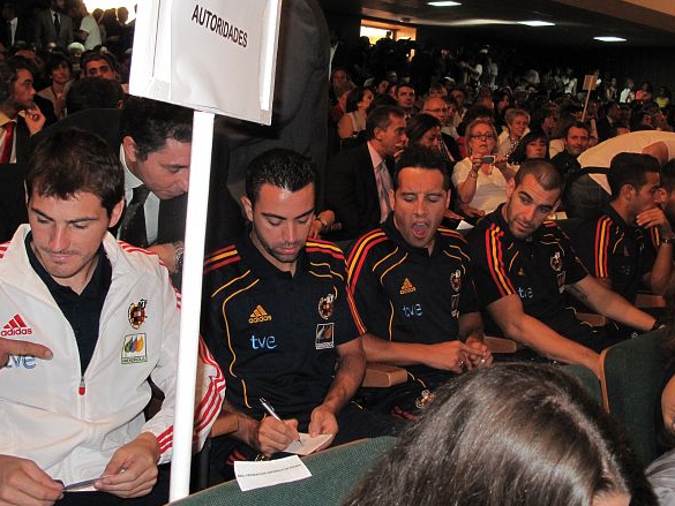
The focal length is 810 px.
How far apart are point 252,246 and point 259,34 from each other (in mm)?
1146

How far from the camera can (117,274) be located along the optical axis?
1.92 meters

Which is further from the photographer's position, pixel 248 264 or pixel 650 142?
pixel 650 142

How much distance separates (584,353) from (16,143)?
3144 millimetres

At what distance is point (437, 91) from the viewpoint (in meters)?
8.92

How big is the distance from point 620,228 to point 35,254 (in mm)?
2946

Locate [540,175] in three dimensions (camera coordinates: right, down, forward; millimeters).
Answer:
(799, -304, 3161)

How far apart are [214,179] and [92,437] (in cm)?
103

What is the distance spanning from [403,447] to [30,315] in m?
1.15

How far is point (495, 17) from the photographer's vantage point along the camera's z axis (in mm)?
14599

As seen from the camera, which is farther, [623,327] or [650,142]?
[650,142]

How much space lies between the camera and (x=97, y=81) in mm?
4271

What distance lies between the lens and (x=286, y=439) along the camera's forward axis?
2065mm

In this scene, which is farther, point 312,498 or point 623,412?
point 623,412

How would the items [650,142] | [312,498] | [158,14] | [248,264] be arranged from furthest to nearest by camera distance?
[650,142], [248,264], [312,498], [158,14]

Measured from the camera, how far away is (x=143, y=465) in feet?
5.66

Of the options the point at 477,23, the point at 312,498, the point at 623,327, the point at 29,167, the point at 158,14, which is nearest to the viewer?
the point at 158,14

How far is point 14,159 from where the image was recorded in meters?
4.35

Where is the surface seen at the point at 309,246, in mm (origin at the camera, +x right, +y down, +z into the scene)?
(-88, -22, 2566)

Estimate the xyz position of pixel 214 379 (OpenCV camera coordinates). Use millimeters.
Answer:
(-307, 316, 2026)

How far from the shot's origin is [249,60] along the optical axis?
1345mm

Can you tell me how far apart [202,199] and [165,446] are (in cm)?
83

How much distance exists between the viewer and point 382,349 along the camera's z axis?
2.74 m
